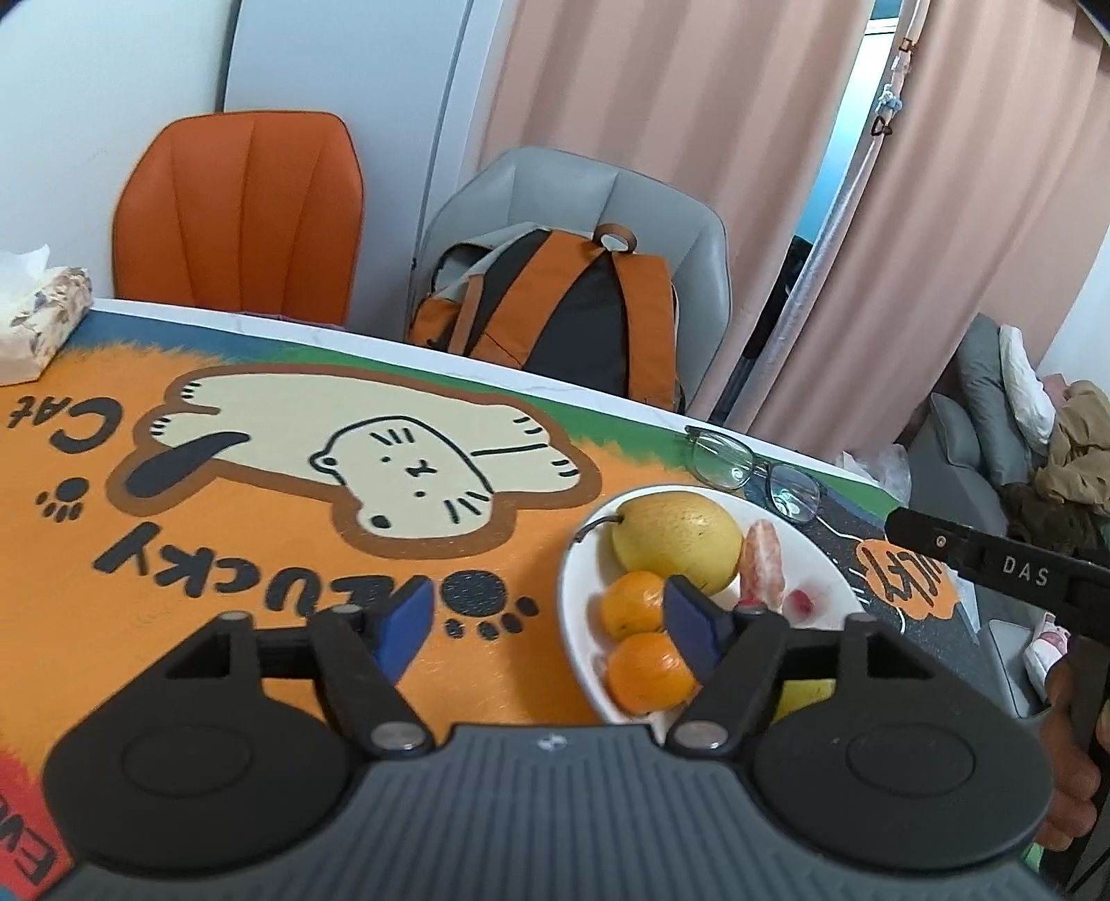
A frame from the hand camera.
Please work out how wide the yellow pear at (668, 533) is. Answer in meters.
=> about 0.049 m
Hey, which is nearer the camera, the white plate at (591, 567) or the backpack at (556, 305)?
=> the white plate
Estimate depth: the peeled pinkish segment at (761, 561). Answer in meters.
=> about 0.262 m
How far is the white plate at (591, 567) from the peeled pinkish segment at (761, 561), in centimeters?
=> about 9.4 cm
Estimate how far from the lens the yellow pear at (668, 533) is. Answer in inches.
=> about 10.3 in
